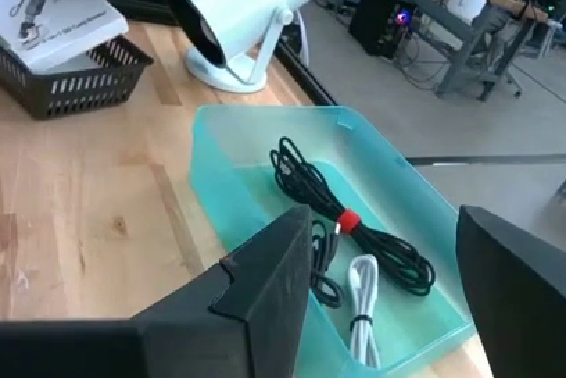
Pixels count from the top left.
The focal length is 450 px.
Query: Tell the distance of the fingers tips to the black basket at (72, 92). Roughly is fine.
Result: Roughly 37 cm.
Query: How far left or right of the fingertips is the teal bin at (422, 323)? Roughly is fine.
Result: Right by 5 cm.
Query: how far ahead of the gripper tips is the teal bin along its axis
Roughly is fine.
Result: Roughly 20 cm.
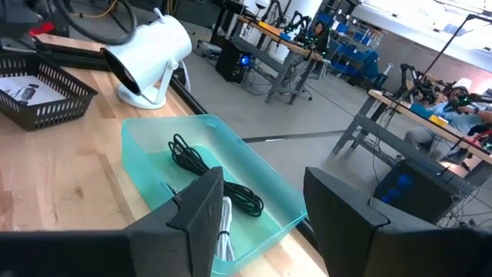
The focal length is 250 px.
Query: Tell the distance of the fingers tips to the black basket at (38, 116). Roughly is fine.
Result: Roughly 39 cm.
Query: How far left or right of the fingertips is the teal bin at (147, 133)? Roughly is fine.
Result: Left by 16 cm.
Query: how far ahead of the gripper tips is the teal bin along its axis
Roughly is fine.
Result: Roughly 27 cm.
